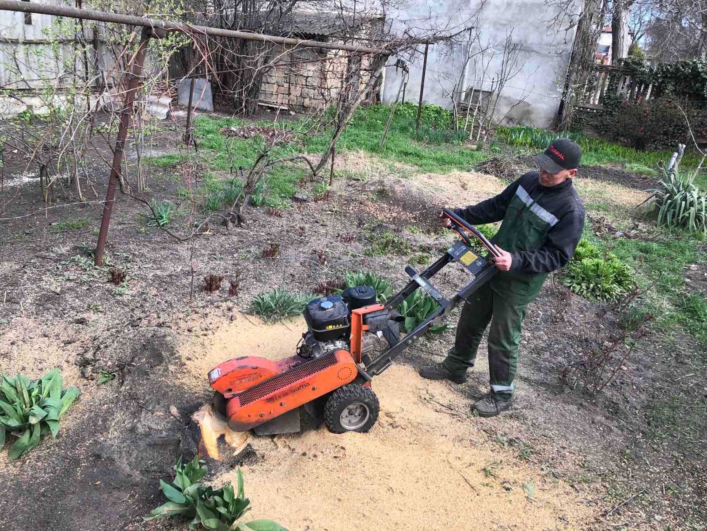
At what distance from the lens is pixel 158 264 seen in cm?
524

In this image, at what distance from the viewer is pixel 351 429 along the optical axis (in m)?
3.36

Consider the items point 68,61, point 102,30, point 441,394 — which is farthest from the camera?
point 102,30

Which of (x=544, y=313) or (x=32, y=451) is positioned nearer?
(x=32, y=451)

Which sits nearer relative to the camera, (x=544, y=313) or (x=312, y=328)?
(x=312, y=328)

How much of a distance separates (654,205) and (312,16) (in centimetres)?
976

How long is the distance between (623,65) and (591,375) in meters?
12.3

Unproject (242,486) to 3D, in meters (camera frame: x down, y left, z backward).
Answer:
(1.14, 0.57, -2.70)

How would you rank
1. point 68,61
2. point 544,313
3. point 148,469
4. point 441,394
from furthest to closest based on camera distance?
point 68,61 → point 544,313 → point 441,394 → point 148,469

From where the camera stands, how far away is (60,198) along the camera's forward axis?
21.3ft

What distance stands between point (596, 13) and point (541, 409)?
13215 mm

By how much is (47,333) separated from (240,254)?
85.1 inches

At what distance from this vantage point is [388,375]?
4.09m

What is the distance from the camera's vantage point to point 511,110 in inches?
590

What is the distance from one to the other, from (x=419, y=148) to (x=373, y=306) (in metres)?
8.47

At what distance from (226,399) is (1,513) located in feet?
4.05

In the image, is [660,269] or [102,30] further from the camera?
[102,30]

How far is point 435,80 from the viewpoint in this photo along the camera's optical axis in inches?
615

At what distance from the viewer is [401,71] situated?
1567 centimetres

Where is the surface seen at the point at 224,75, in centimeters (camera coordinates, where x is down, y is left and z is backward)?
(-521, 355, -1437)

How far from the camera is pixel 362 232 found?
6.82m

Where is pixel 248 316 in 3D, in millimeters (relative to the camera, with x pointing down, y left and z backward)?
(453, 932, -4645)

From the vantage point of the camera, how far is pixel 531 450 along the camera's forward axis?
11.4ft
